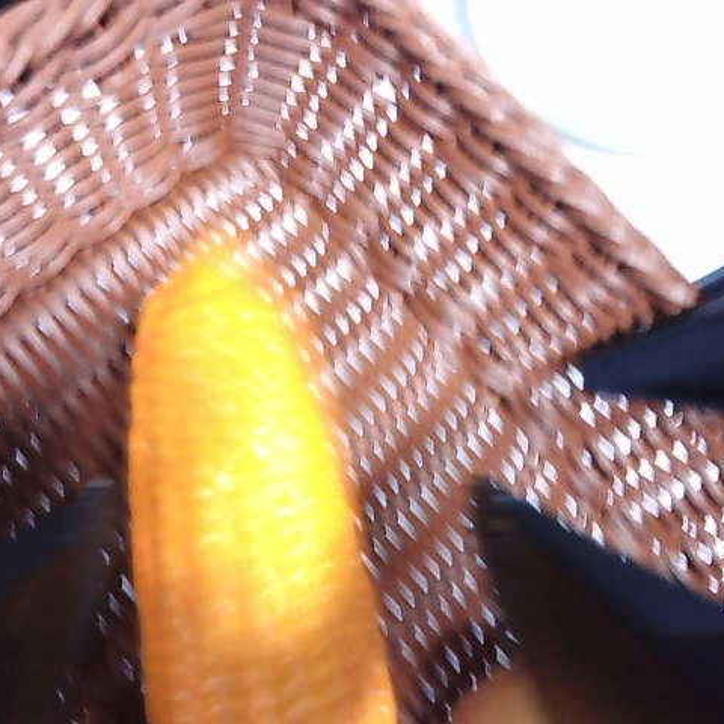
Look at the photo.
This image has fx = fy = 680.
Question: Relative to the gripper, how far over to the left or right is the corn at [248, 512]?
Answer: left: 0.9 centimetres

